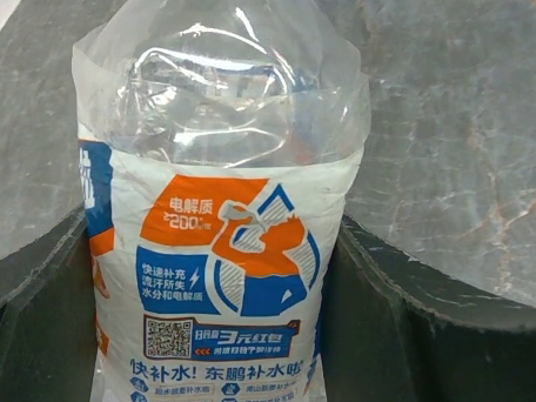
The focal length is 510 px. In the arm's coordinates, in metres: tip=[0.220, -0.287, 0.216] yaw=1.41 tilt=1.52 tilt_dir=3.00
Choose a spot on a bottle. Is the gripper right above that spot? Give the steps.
Bottle: at (222, 91)
Going straight down, the gripper lands at: (211, 205)
Error right in the image ≈ 0.029 m
Error up in the image ≈ -0.011 m (measured in the arm's xy plane; from this camera angle, the point appears above the landing spot)
Image right, in the arm's axes = (cos(yaw), sin(yaw)) = (cos(1.41), sin(1.41)) = (0.160, 0.987)
Image up, in the arm's axes = (-sin(yaw), cos(yaw)) = (-0.987, 0.160)
Move = error right × image right + error up × image up = 0.029 × (0.160, 0.987) + (-0.011) × (-0.987, 0.160) = (0.015, 0.027) m
Goal = tip + move = (0.220, -0.287) + (0.015, 0.027) = (0.235, -0.260) m
Length of the move = √(0.015² + 0.027²) = 0.031 m
Lined up (within 0.02 m)? 0.031 ≥ 0.02, so no
